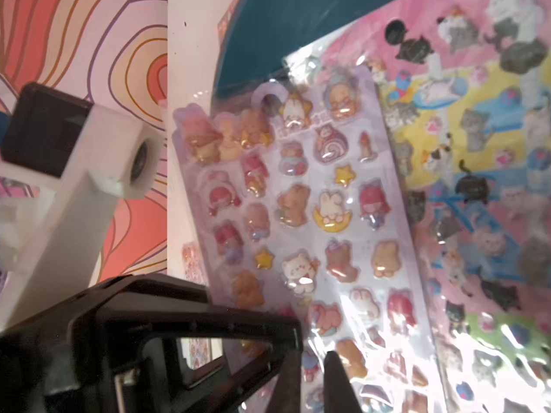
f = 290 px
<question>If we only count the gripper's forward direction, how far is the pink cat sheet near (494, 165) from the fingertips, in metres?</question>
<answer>0.026 m</answer>
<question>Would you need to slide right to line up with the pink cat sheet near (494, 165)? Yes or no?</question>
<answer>yes</answer>
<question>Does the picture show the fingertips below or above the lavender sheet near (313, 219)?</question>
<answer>below</answer>
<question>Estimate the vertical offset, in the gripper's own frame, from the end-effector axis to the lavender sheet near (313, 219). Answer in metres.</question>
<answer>0.023 m up</answer>
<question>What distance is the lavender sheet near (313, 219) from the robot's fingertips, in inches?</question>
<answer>2.2 in</answer>
